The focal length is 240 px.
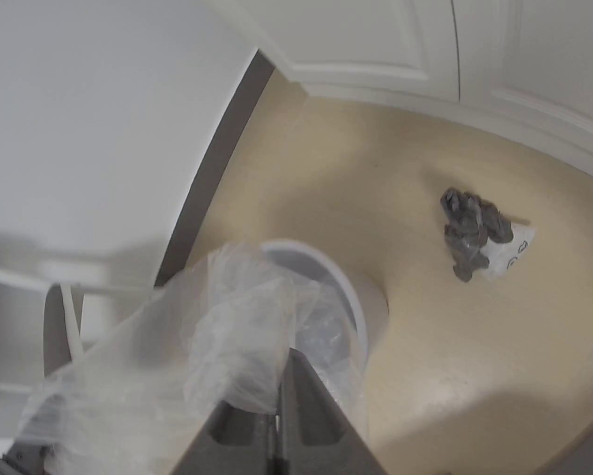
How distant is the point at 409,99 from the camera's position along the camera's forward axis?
41.9cm

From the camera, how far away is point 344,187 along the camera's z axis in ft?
1.74

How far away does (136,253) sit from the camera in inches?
25.51

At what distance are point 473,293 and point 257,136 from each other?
2.244 feet

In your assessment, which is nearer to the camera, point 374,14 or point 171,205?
point 374,14

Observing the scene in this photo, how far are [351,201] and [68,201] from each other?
684mm

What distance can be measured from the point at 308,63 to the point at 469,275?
19.50 inches

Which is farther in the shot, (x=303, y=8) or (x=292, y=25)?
(x=292, y=25)

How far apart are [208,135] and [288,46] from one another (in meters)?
0.38

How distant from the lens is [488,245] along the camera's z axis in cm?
30.3

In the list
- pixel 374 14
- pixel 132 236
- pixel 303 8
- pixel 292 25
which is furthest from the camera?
pixel 132 236

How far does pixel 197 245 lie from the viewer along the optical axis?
777mm

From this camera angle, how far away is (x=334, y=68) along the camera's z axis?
0.42 metres

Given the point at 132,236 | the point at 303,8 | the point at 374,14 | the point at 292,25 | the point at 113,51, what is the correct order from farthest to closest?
the point at 132,236, the point at 113,51, the point at 292,25, the point at 303,8, the point at 374,14

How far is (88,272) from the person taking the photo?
0.54 m

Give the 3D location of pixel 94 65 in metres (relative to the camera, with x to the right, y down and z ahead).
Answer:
(-0.444, -0.385, 0.349)

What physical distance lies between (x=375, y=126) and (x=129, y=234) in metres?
0.72

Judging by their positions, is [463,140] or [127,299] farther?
[127,299]

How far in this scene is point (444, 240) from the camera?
40.8 cm

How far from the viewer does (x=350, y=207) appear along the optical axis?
0.52 metres

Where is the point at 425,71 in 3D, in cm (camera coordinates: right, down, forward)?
(20.8, -25.3, 30.7)

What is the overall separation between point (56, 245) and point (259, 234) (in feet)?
1.82

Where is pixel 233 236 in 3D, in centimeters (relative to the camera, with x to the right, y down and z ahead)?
(-18.5, -0.2, 68.9)
